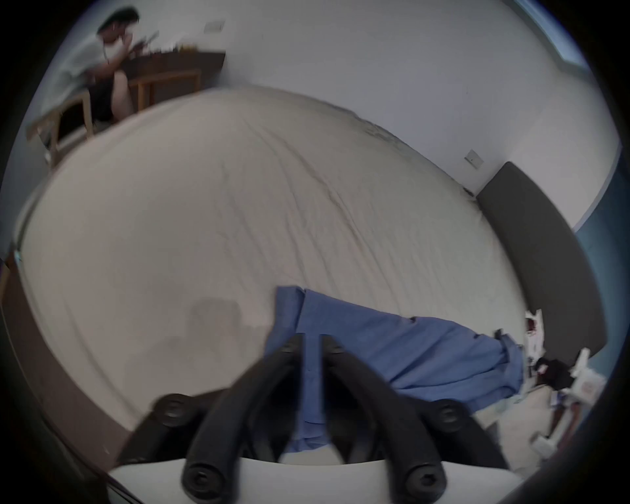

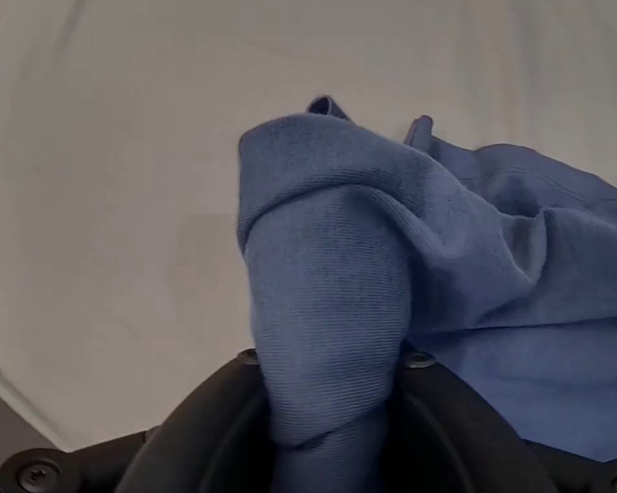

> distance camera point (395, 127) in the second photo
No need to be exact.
167 mm
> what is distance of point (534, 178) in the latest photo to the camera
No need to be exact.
145 mm
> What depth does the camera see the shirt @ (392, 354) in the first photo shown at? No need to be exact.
185 mm
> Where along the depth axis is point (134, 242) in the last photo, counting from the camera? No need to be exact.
190 mm
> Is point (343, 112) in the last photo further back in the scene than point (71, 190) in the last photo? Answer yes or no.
No
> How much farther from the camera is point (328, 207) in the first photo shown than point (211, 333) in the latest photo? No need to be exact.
114 mm
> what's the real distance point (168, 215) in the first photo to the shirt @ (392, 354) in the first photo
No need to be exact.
321 mm
